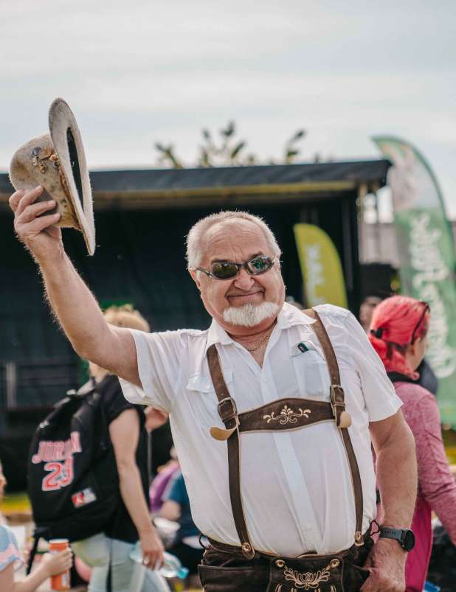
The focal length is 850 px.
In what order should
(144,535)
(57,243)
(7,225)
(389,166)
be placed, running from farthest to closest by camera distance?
(7,225) > (389,166) > (144,535) > (57,243)

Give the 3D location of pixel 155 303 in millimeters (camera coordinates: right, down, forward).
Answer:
(-1081, 110, 12594)

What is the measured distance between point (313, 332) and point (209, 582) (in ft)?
2.82

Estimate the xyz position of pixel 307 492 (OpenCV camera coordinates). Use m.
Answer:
(0.24, 0.59, 2.53)

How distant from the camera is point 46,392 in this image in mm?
12172

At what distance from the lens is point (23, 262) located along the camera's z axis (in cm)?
1255

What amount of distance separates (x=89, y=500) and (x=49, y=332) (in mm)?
8620

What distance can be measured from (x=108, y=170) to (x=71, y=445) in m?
6.49

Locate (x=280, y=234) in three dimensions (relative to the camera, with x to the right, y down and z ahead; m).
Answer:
(0.75, -0.88, 12.18)

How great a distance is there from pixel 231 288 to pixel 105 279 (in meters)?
9.94

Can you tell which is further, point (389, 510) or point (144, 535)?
point (144, 535)

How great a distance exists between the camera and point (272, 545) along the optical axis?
8.45 feet

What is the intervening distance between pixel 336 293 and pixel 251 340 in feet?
26.8

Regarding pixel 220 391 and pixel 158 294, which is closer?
pixel 220 391

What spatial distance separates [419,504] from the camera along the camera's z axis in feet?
10.8

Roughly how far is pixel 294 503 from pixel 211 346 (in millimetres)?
562

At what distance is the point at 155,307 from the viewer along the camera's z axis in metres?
12.6

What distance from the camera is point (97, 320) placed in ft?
8.43

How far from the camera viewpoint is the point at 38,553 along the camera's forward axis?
14.6 ft

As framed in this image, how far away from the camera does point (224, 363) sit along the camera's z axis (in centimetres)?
269

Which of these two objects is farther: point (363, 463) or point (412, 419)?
point (412, 419)

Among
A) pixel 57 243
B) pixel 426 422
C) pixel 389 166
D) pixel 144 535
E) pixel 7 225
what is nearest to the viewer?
pixel 57 243

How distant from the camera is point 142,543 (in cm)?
413
